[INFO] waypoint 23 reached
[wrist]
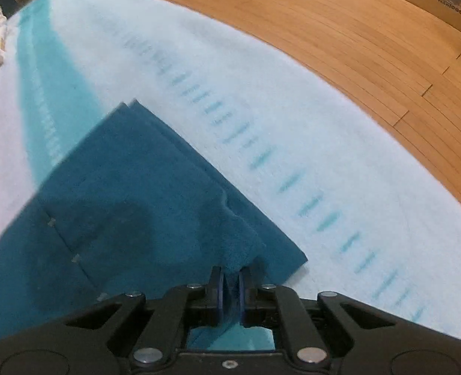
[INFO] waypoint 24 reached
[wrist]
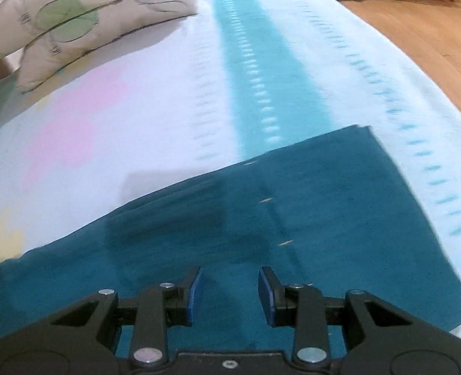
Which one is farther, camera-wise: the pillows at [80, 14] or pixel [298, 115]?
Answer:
The pillows at [80, 14].
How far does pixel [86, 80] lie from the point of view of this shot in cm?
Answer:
51.8 cm.
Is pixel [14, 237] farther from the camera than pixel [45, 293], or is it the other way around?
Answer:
Pixel [14, 237].
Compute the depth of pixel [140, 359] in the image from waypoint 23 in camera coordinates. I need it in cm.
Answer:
5.2 cm.
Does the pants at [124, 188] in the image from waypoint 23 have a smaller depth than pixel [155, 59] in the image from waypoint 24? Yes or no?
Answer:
Yes.
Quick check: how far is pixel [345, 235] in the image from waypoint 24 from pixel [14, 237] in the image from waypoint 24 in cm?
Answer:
44.5 cm.
